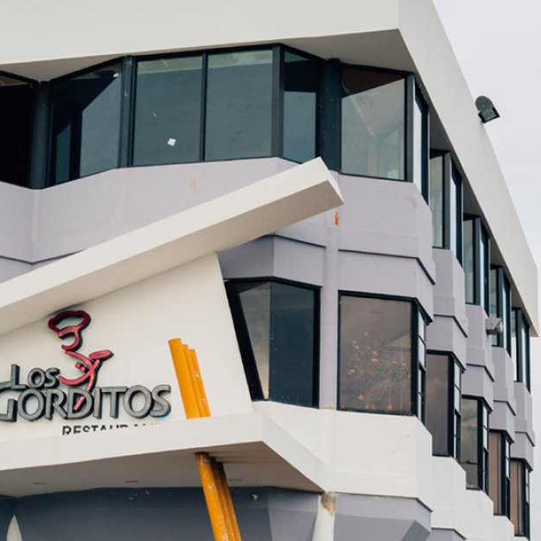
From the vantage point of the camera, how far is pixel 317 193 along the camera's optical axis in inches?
937

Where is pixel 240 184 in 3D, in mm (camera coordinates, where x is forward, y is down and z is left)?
(25852, -1524, 539)

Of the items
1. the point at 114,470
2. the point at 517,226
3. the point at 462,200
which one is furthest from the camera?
the point at 517,226

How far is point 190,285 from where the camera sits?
2497 cm

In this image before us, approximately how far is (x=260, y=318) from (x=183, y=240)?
2.09 meters

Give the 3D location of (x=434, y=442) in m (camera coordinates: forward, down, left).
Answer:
(29.71, 3.51, -3.34)

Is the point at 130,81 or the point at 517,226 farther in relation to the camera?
the point at 517,226

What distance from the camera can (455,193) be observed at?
108ft

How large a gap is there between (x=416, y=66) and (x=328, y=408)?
6.78 meters

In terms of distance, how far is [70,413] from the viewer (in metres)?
24.8

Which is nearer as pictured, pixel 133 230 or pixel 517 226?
pixel 133 230

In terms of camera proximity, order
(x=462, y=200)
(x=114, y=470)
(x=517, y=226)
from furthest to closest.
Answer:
(x=517, y=226) > (x=462, y=200) > (x=114, y=470)

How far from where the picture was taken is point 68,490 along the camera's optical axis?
25228 mm

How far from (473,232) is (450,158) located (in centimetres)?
435

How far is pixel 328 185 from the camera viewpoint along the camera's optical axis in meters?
23.6

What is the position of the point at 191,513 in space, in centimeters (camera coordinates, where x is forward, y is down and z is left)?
(2458, 411, 134)

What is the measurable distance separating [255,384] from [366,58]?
6.56 m

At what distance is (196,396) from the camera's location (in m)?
22.1

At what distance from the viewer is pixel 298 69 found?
2673cm

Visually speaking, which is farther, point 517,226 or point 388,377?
point 517,226

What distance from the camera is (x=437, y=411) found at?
29771 millimetres

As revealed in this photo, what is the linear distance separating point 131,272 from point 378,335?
15.0 ft

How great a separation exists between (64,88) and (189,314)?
6.23 metres
